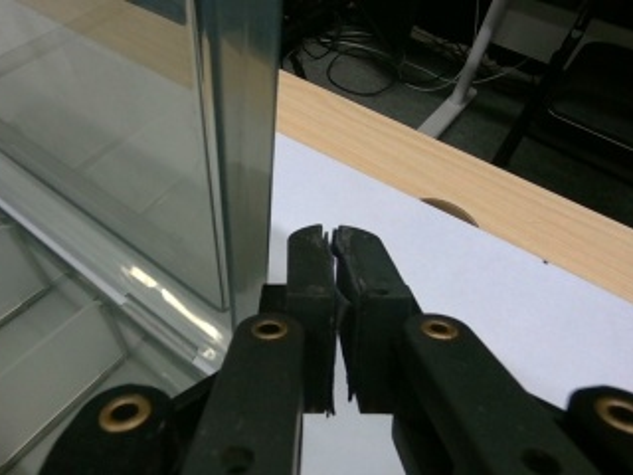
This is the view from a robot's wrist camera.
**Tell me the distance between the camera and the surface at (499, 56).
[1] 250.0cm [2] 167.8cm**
[2] 167.8cm

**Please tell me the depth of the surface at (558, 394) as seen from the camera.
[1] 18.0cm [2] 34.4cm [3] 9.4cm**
[1] 18.0cm

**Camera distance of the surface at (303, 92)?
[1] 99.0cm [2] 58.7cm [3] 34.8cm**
[3] 34.8cm

